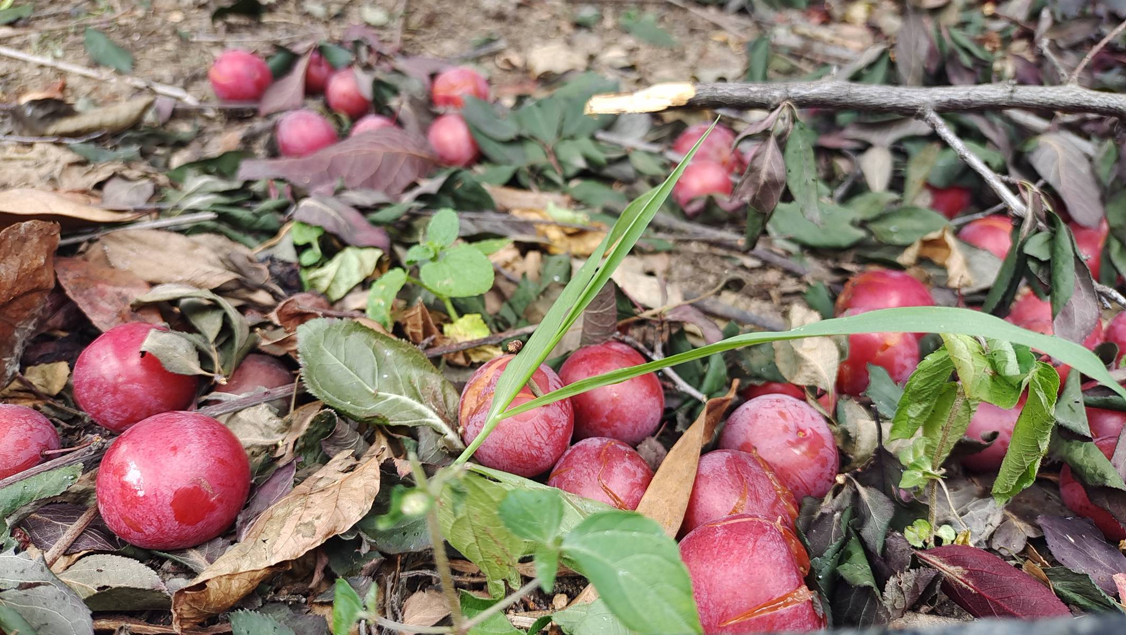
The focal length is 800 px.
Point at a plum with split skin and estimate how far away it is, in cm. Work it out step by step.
Location: (172, 481)
Edges: (98, 510), (245, 454)
Size in pixels = sqrt((245 - 98)^2 + (510 - 454)^2) = 157 px
Real size: about 4.7 cm
Depth = focal length * real size / size in pixels = 800 * 4.7 / 157 = 23.9 cm
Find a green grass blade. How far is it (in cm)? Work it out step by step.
Location: (577, 295)
Edges: (458, 461), (712, 126)
Size in pixels = sqrt((712 - 458)^2 + (461 - 126)^2) = 420 px
Real size: about 12.0 cm
Depth = focal length * real size / size in pixels = 800 * 12.0 / 420 = 22.9 cm
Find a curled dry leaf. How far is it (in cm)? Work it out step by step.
Location: (285, 533)
Edges: (174, 620), (388, 452)
Size in pixels = sqrt((388 - 174)^2 + (620 - 452)^2) = 272 px
Real size: about 8.2 cm
Depth = focal length * real size / size in pixels = 800 * 8.2 / 272 = 24.1 cm
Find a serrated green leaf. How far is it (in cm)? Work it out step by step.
Location: (376, 377)
Edges: (297, 337), (456, 419)
Size in pixels = sqrt((456 - 297)^2 + (419 - 337)^2) = 179 px
Real size: about 6.1 cm
Depth = focal length * real size / size in pixels = 800 * 6.1 / 179 = 27.3 cm
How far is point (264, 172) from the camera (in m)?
0.390
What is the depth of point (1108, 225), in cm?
37.5
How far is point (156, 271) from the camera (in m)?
0.321
